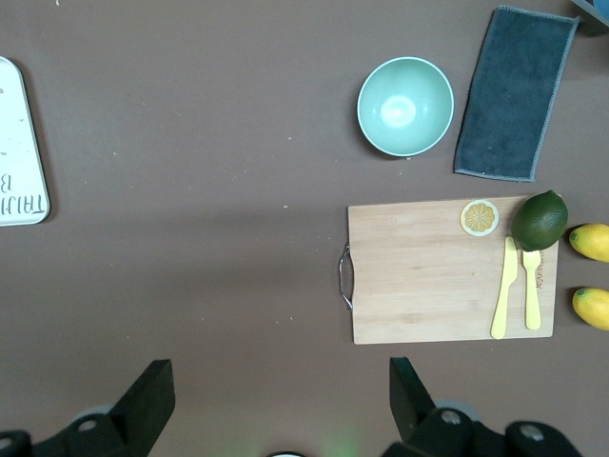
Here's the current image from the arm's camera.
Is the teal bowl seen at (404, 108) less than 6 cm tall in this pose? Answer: Yes
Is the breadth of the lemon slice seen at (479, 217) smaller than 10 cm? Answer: Yes
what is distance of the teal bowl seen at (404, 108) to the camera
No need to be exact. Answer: Approximately 55 cm
